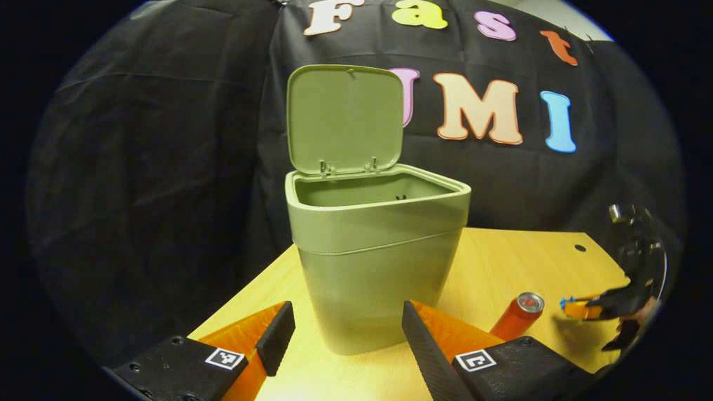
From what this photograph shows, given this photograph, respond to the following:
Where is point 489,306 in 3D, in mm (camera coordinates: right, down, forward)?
(260, 231, 324)

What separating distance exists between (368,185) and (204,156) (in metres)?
0.55

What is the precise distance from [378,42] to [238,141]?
2.203 feet

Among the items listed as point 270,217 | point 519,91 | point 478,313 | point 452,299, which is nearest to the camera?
point 478,313

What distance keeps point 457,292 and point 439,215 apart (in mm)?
300

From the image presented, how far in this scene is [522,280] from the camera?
0.37 meters

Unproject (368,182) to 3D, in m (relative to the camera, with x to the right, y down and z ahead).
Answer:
(0.019, -0.034, 0.361)

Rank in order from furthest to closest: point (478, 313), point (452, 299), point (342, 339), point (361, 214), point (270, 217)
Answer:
point (270, 217) → point (452, 299) → point (478, 313) → point (342, 339) → point (361, 214)

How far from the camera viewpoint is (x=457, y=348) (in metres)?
0.07

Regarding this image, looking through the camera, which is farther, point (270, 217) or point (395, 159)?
point (270, 217)

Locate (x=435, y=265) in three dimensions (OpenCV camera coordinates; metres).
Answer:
(0.089, 0.082, 0.225)

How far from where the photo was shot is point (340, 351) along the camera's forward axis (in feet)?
0.82

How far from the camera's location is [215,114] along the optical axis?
0.57m

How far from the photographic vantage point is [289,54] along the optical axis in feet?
2.30

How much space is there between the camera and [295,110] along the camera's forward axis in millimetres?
287

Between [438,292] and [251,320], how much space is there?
0.778 ft

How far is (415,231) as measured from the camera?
19.4 centimetres

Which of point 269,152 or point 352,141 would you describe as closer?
point 352,141

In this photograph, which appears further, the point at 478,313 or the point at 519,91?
the point at 519,91

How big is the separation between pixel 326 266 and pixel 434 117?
0.69m

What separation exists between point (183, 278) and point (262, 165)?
588 millimetres

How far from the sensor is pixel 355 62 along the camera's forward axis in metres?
0.67

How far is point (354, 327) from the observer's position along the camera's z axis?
227mm
